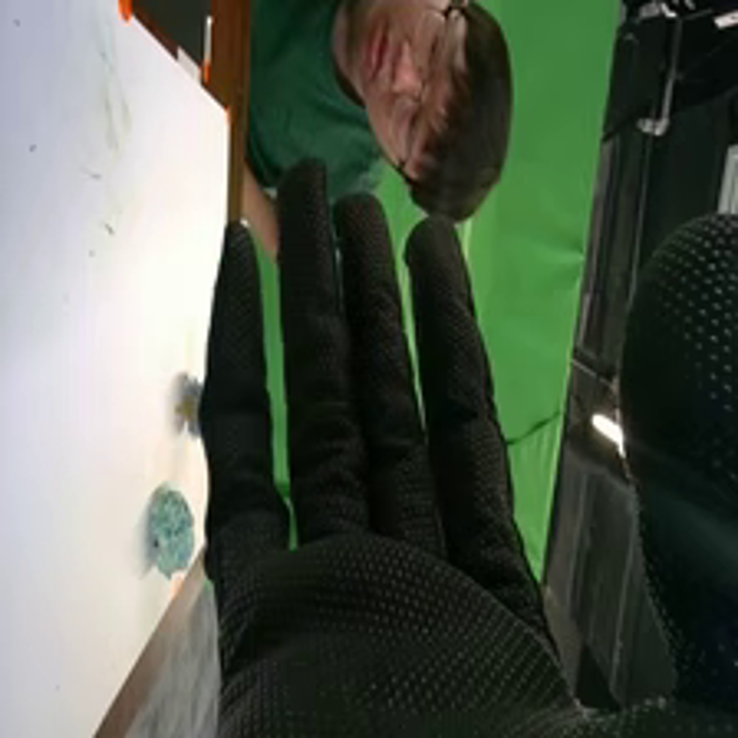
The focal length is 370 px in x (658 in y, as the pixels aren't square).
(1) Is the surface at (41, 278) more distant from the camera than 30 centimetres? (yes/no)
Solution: No
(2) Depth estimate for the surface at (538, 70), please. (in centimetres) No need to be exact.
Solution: 132
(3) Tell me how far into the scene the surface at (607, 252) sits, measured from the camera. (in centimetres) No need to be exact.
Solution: 245
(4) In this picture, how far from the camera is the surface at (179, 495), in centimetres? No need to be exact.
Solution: 34
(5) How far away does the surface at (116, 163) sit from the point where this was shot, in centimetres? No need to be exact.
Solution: 25
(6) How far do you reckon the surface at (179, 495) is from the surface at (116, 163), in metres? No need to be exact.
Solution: 0.17
